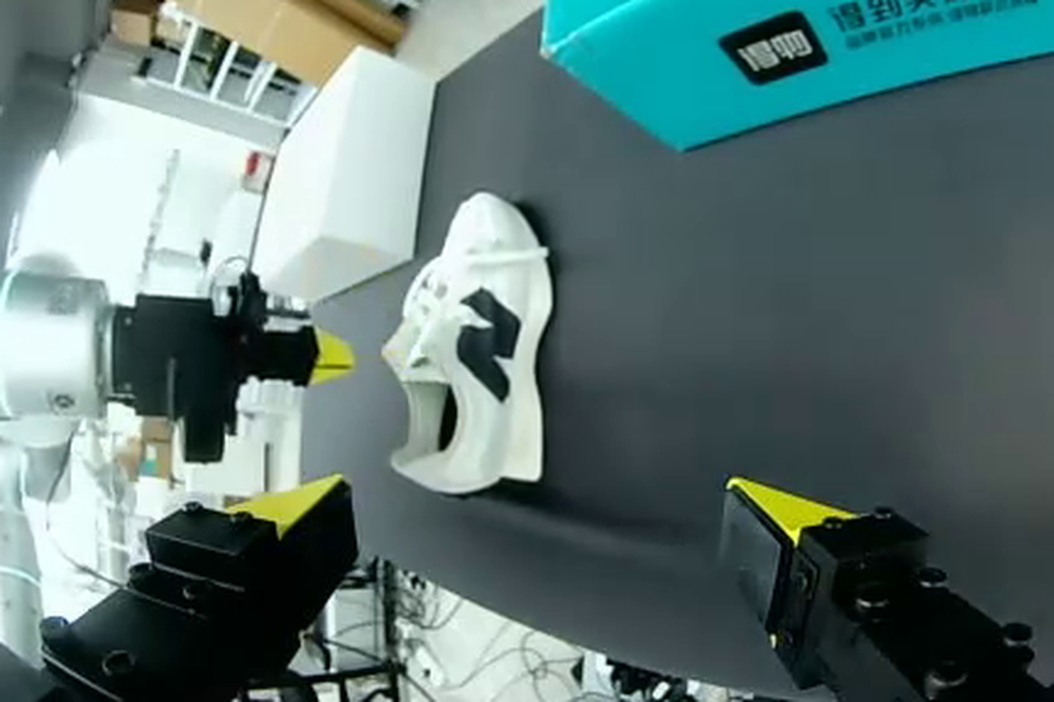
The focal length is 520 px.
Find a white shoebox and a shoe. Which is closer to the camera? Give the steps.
White shoebox: pixel (338, 223), depth ≈ 60.6 cm
Shoe: pixel (475, 309), depth ≈ 44.8 cm
Comparison: 44.8 < 60.6
Closer: shoe
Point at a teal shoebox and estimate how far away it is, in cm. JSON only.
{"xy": [808, 23], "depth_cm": 23.6}
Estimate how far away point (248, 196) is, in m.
1.68
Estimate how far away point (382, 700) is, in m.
1.78
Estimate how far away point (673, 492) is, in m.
0.35
